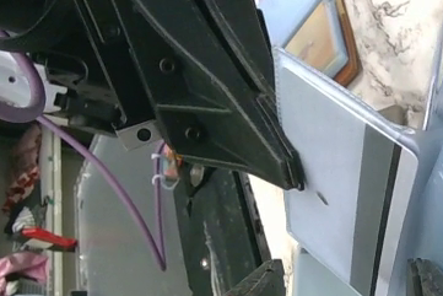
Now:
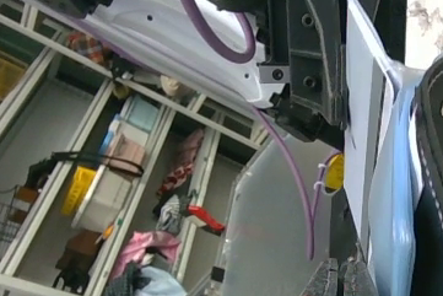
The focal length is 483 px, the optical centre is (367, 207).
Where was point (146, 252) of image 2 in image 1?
[7, 280]
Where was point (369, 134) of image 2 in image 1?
moved
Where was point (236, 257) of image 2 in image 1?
[95, 274]
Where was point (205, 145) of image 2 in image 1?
[46, 142]
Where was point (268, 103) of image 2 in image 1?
[53, 108]
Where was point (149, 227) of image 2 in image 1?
[4, 251]
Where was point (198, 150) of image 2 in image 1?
[39, 150]
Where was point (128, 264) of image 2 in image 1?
out of view
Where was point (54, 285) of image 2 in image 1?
out of view
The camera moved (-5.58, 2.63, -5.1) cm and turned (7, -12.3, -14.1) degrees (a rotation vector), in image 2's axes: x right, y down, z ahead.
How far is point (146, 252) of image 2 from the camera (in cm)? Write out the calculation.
Match in image 1: (7, 280)
Lens distortion: too large to triangulate
Depth ≈ 221.7 cm
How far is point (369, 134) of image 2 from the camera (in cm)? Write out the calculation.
Match in image 1: it moved, so can't triangulate
Depth ≈ 15.3 cm
